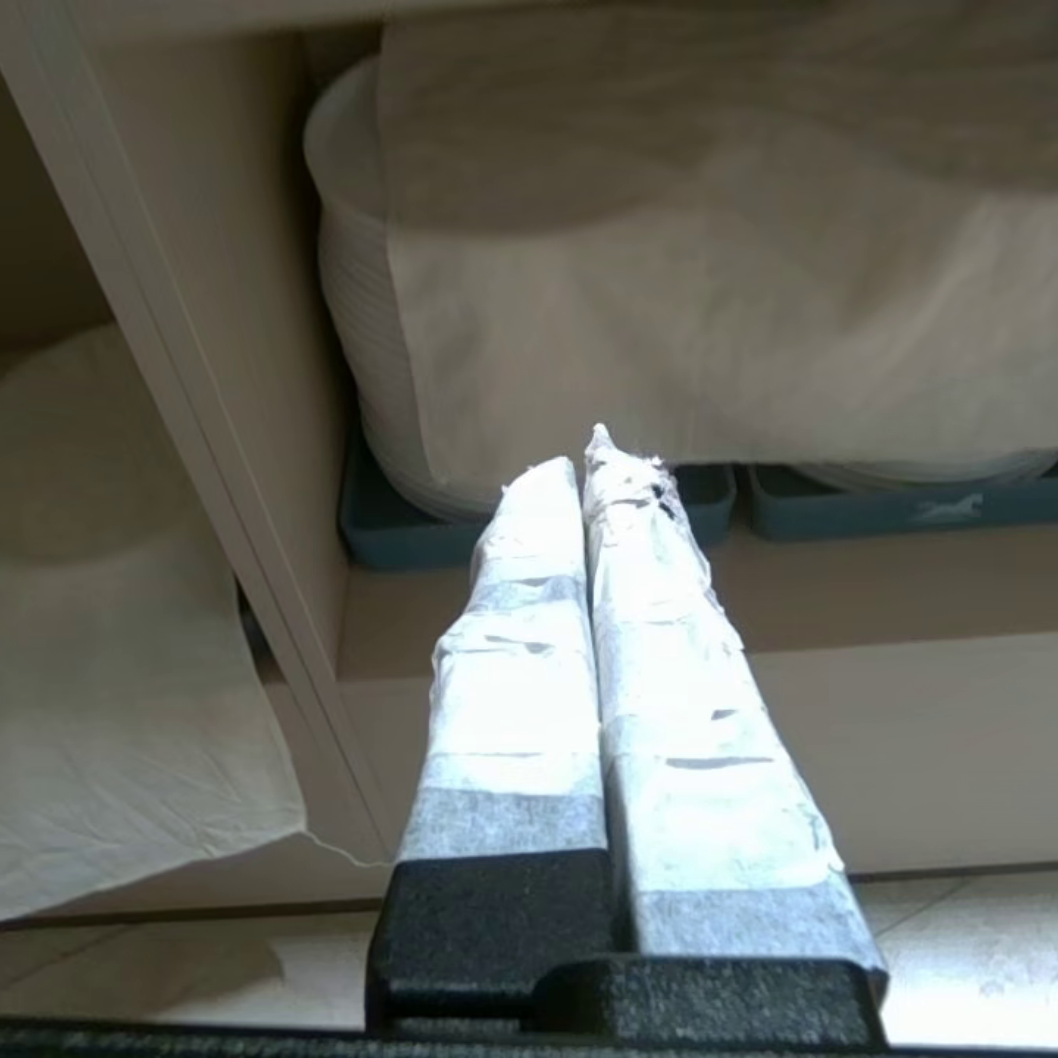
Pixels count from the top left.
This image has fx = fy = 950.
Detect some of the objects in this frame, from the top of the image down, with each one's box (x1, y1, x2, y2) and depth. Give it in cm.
stack of white bowls: [303, 57, 498, 520]; 50.1 cm
blue plastic tray: [338, 431, 736, 570]; 60.6 cm

